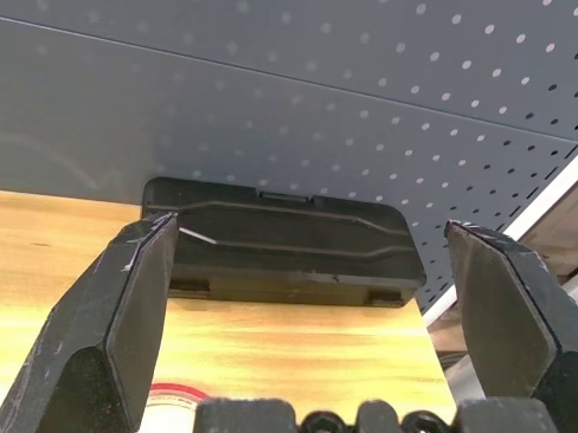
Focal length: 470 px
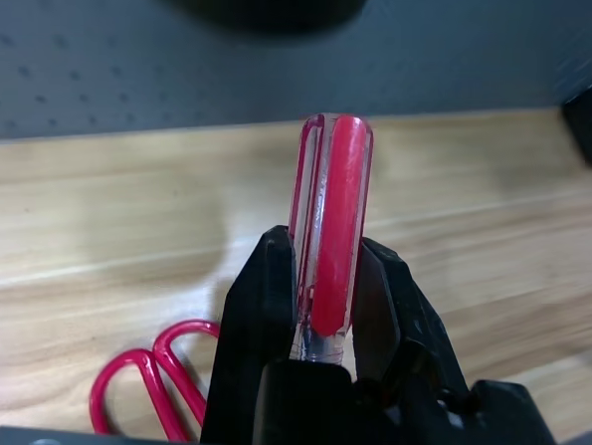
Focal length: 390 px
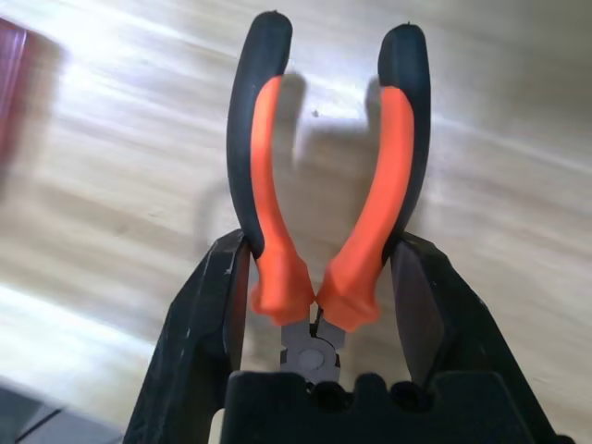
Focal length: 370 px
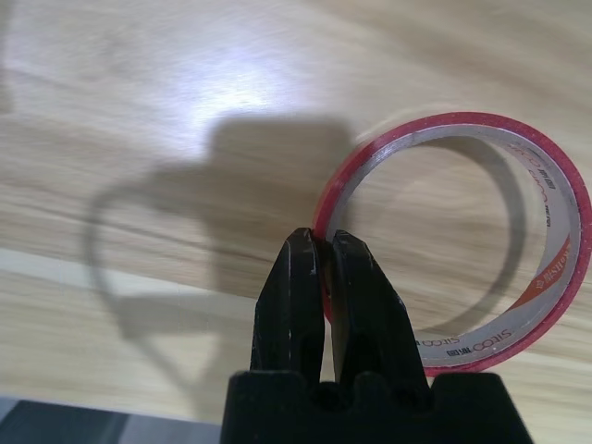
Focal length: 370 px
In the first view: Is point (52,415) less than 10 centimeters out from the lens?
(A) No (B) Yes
(B) Yes
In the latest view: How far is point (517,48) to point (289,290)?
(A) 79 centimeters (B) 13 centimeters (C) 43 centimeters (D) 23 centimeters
(B) 13 centimeters
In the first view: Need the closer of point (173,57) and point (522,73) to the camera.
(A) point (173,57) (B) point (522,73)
(A) point (173,57)
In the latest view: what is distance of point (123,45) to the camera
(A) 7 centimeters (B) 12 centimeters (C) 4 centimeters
(B) 12 centimeters
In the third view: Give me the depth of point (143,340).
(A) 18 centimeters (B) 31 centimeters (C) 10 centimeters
(A) 18 centimeters
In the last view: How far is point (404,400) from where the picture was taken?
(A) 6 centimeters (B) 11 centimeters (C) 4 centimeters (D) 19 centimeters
(A) 6 centimeters
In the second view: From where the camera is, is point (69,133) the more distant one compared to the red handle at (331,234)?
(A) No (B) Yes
(B) Yes
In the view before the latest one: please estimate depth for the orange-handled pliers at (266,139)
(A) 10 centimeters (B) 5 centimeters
(A) 10 centimeters
